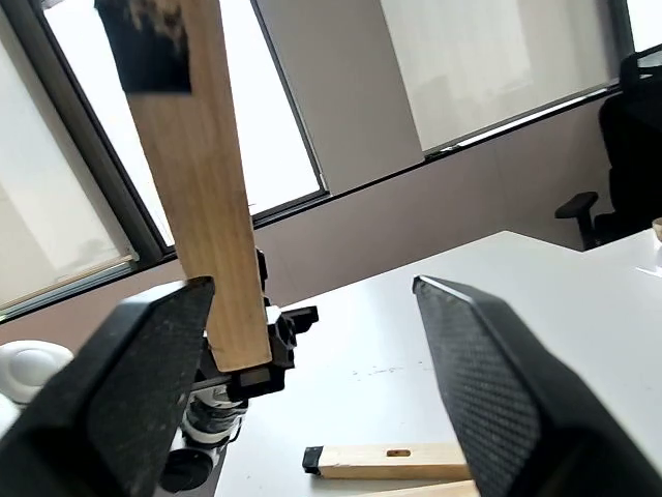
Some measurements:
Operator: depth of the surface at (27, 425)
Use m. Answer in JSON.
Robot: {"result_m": 0.048}
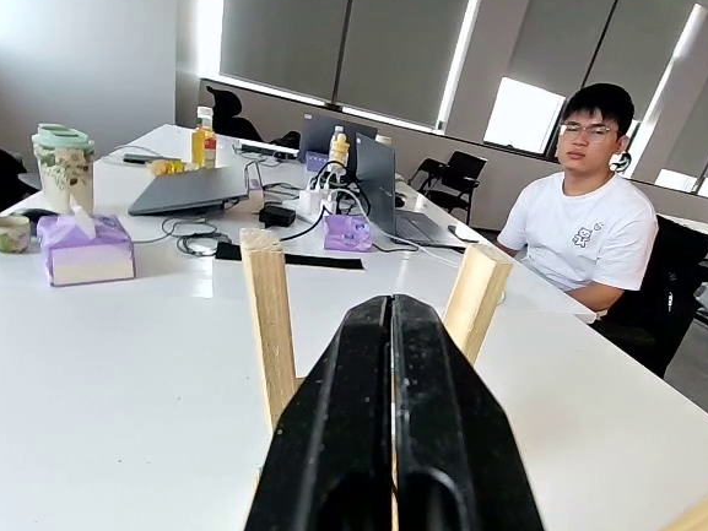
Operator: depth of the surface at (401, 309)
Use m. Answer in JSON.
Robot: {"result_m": 0.083}
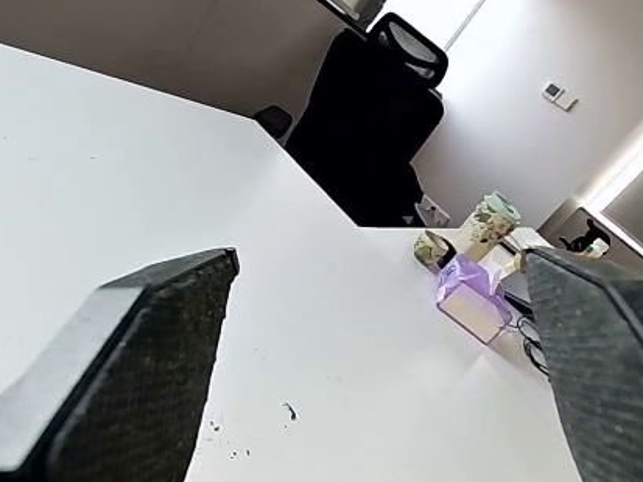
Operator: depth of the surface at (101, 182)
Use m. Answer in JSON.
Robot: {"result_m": 0.427}
